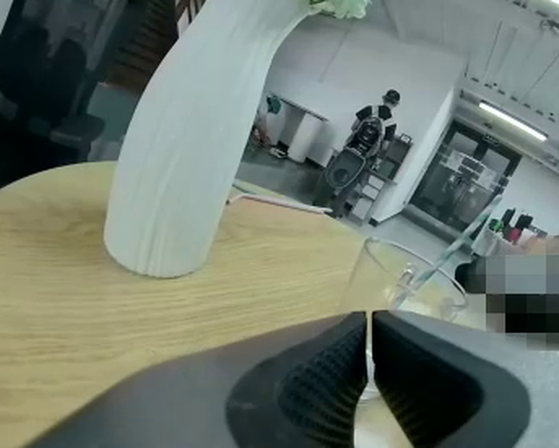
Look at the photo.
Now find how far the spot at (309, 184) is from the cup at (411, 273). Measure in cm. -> Roughly 318.3 cm in a straight line.
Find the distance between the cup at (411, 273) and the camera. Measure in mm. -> Maybe 181 mm.
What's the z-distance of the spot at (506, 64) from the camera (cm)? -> Around 181.1 cm.
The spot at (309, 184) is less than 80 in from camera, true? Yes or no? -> No
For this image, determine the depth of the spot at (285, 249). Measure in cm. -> Close to 33.2 cm.
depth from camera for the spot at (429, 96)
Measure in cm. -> Somewhere near 263.0 cm.
